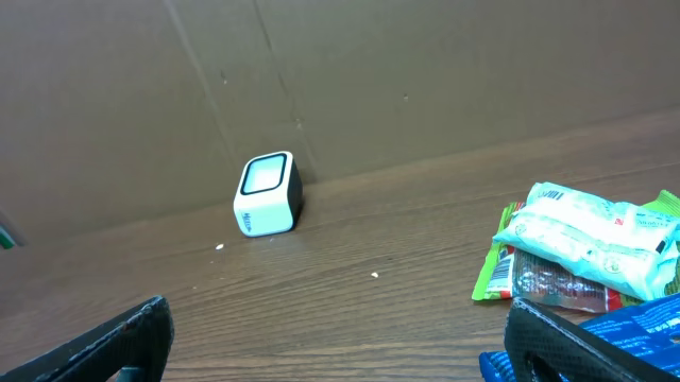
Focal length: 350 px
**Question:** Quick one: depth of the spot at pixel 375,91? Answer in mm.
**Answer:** 569 mm.

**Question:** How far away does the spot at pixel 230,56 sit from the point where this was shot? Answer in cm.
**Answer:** It's about 57.6 cm away.

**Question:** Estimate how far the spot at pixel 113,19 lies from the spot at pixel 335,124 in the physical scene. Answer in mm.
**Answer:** Straight line: 413 mm.

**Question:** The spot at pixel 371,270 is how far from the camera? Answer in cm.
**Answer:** Around 39.1 cm.

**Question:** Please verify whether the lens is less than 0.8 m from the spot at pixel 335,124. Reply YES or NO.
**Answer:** YES

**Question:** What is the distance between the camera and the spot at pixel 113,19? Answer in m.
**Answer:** About 0.574 m from the camera.

